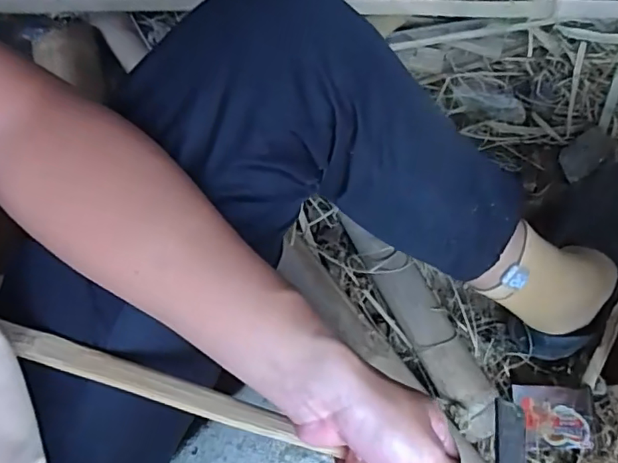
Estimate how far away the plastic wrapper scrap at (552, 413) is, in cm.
57.7
